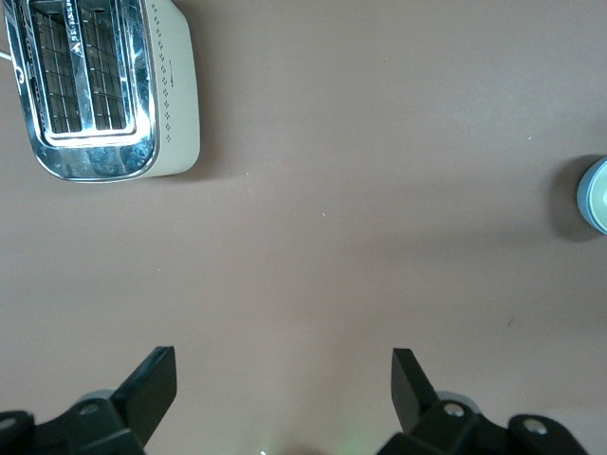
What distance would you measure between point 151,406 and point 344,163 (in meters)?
0.497

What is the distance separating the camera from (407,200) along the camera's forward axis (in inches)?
23.20

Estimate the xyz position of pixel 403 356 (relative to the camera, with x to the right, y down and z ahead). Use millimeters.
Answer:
(37, 47, 139)

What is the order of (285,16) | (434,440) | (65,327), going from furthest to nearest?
(65,327)
(285,16)
(434,440)

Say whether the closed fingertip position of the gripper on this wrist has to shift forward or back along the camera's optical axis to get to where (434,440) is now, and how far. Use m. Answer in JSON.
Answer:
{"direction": "back", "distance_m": 0.071}

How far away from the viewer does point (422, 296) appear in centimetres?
61.9

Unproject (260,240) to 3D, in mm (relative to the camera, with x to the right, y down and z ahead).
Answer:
(-76, 14, 610)

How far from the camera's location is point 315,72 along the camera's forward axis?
0.557m

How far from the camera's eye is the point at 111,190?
1.976 feet

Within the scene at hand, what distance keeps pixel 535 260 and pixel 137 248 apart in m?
0.663

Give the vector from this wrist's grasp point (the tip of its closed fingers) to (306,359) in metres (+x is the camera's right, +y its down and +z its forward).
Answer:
(0.011, 0.164, 0.485)

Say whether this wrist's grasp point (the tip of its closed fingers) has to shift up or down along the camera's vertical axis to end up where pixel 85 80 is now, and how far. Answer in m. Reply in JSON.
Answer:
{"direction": "up", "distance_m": 0.235}

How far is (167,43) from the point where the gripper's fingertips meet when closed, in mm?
437

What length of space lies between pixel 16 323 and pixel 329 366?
565 mm

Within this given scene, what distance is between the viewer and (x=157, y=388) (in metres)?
0.134

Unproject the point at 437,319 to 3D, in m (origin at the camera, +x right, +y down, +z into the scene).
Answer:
(0.224, 0.151, 0.627)

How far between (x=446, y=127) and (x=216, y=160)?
36.3 cm

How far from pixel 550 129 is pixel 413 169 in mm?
216

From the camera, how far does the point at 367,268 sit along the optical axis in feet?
2.012

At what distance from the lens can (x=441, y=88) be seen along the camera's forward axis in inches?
21.85

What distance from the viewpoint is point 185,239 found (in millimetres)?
614

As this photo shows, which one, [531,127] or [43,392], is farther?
[43,392]

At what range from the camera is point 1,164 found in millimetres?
599

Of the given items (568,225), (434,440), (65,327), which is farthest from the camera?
(65,327)

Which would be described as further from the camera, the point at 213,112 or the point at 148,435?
the point at 213,112

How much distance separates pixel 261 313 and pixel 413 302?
0.852 feet

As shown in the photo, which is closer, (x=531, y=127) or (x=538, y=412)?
(x=531, y=127)
